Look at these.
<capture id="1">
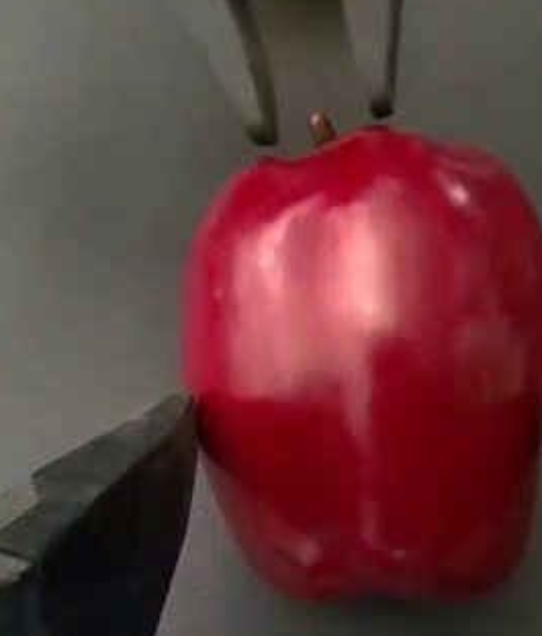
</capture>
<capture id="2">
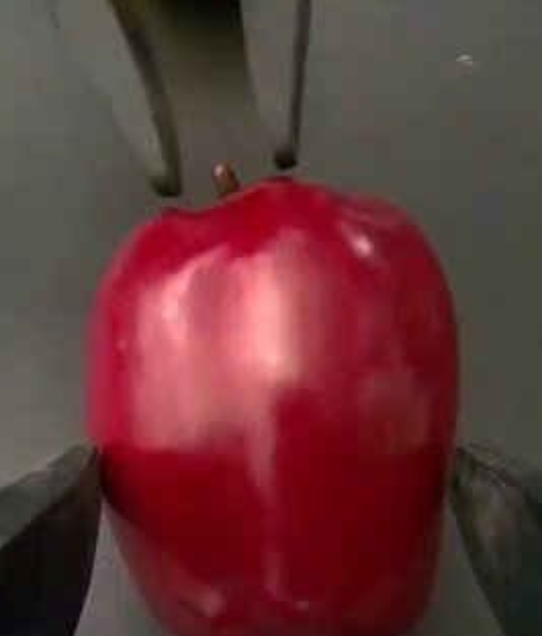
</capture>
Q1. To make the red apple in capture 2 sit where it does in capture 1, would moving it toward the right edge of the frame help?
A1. yes

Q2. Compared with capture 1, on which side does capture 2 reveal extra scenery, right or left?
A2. right

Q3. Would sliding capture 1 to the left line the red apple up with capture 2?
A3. yes

